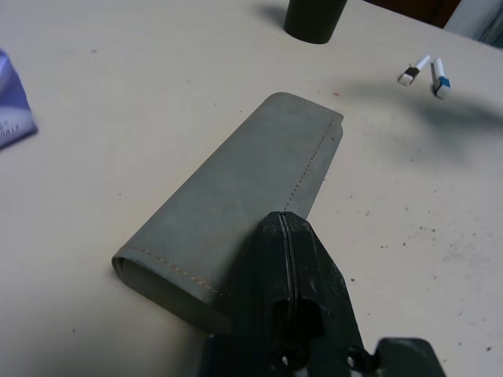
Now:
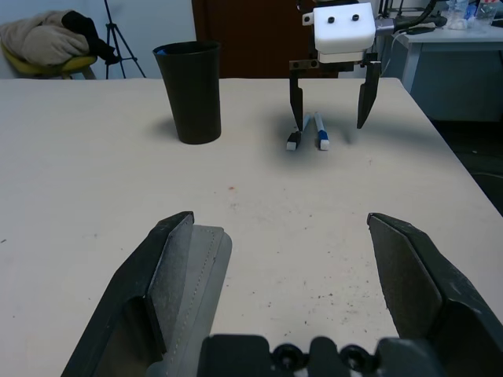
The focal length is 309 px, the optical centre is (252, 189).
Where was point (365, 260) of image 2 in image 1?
[476, 212]
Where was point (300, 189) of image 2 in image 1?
[410, 123]
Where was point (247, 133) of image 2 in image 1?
[358, 52]
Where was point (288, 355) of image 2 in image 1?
on the gripper
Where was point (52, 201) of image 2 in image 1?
[146, 32]
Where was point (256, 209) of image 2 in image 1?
[362, 122]
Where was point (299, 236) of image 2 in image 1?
[406, 163]
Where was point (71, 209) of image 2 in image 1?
[166, 47]
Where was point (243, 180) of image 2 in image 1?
[349, 91]
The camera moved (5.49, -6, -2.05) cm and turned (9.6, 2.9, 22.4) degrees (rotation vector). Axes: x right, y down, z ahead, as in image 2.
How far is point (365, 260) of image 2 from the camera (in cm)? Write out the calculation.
Match in image 1: (476, 212)
Lens distortion: small
Corrected for the turn = (476, 212) rotated by (-9.6, -2.9, -22.4) degrees = (456, 179)
Shift in x = 456 - 365 = 91 px
Pixels from centre = 456 - 252 = 204 px
Depth = (focal length * move right - pixels from centre * move ahead) / shift = (309 * 5.49 - 204 * (-2.05)) / 91 = (1696.41 - (-418.2)) / 91 = 2114.61 / 91 = 23.2 cm
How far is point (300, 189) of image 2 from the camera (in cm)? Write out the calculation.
Match in image 1: (410, 123)
Lens distortion: small
Corrected for the turn = (410, 123) rotated by (-9.6, -2.9, -22.4) degrees = (361, 127)
Shift in y = 127 - 189 = -62 px
Pixels from centre = 127 - 189 = -62 px
Depth = (focal length * move down - pixels from centre * move ahead) / shift = (309 * (-6) - (-62) * (-2.05)) / (-62) = (-1854 - 127.1) / (-62) = -1981.1 / (-62) = 32.0 cm
